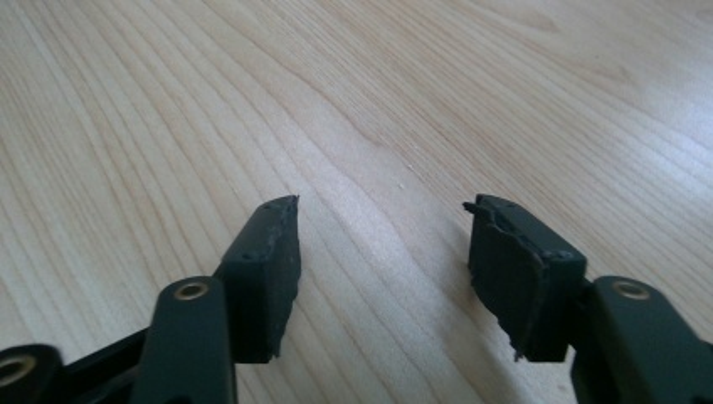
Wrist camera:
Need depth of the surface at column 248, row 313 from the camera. 66 mm.
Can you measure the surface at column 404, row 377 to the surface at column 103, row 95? 146 mm.
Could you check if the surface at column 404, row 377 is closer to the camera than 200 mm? Yes.
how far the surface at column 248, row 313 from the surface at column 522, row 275 52 mm.
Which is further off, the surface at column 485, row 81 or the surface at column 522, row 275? The surface at column 485, row 81.
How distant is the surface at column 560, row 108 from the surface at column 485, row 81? 29 mm.
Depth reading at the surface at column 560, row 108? 134 mm.
